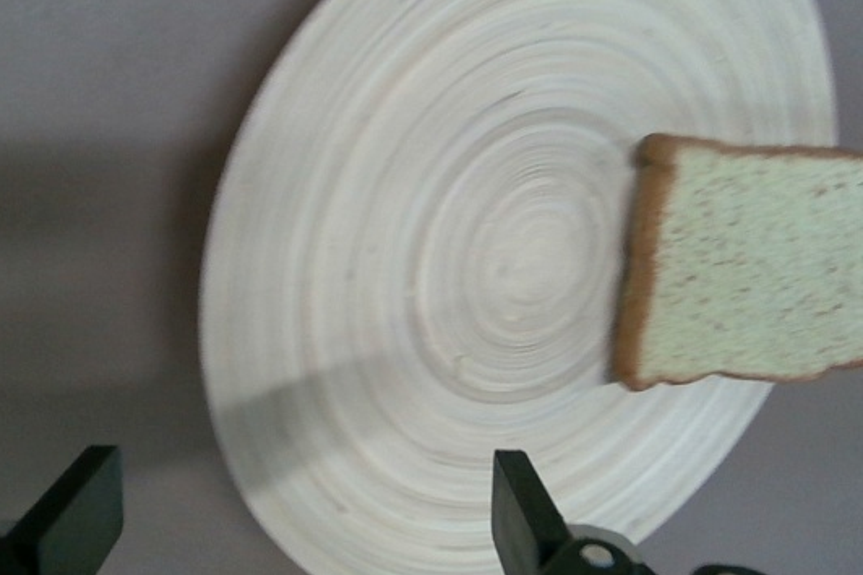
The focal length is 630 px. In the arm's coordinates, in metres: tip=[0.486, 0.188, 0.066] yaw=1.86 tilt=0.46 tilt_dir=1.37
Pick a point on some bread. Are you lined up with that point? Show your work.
Bread: at (742, 286)
Going straight down, the gripper lands at: (261, 382)
Gap right in the picture ≈ 0.216 m
Gap up in the picture ≈ -0.004 m
Picture right, in the arm's axes = (cos(yaw), sin(yaw)) = (cos(1.86), sin(1.86)) = (-0.285, 0.958)
Picture up, in the arm's axes = (-sin(yaw), cos(yaw)) = (-0.958, -0.285)
Move = gap right × picture right + gap up × picture up = 0.216 × (-0.285, 0.958) + (-0.004) × (-0.958, -0.285) = (-0.058, 0.208) m
Target = tip + move = (0.486, 0.188) + (-0.058, 0.208) = (0.428, 0.396) m
Distance to move = √((-0.058)² + 0.208²) = 0.216 m
Lined up (within 0.02 m)? 0.216 ≥ 0.02, so no
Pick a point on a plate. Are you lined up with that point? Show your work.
Plate: at (414, 259)
Going straight down, the gripper lands at: (261, 382)
Gap right in the picture ≈ 0.066 m
Gap up in the picture ≈ 0.025 m
Picture right, in the arm's axes = (cos(yaw), sin(yaw)) = (cos(1.86), sin(1.86)) = (-0.285, 0.958)
Picture up, in the arm's axes = (-sin(yaw), cos(yaw)) = (-0.958, -0.285)
Move = gap right × picture right + gap up × picture up = 0.066 × (-0.285, 0.958) + 0.025 × (-0.958, -0.285) = (-0.043, 0.056) m
Target = tip + move = (0.486, 0.188) + (-0.043, 0.056) = (0.443, 0.244) m
Distance to move = √((-0.043)² + 0.056²) = 0.071 m
Lined up (within 0.02 m)? 0.071 ≥ 0.02, so no
